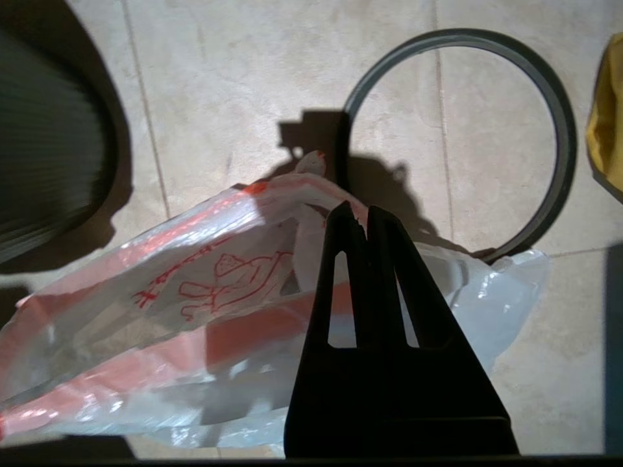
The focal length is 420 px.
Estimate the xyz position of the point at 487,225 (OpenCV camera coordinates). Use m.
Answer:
(0.196, -0.009, 0.455)

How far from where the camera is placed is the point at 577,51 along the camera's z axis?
0.42 metres

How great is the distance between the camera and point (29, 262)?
469 millimetres

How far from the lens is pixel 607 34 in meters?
0.41

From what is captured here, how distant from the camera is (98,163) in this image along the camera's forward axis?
409mm

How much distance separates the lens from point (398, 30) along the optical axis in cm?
41.6

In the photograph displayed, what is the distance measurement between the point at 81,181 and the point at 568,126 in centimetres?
48.8

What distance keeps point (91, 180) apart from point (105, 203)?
0.06 metres

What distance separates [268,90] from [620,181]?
37.3 centimetres

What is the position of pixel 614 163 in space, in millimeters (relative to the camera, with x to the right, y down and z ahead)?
(310, -72, 408)

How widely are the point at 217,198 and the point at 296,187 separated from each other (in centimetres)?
8.9

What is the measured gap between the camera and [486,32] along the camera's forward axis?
41.5 centimetres

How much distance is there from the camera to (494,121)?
0.43 meters

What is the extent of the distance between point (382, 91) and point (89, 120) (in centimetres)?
28.3

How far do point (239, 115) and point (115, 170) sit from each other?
14.2 centimetres

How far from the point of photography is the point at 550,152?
43.9cm

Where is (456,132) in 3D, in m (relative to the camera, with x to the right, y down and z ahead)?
(0.154, -0.107, 0.436)

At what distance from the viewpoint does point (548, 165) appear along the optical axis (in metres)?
0.44
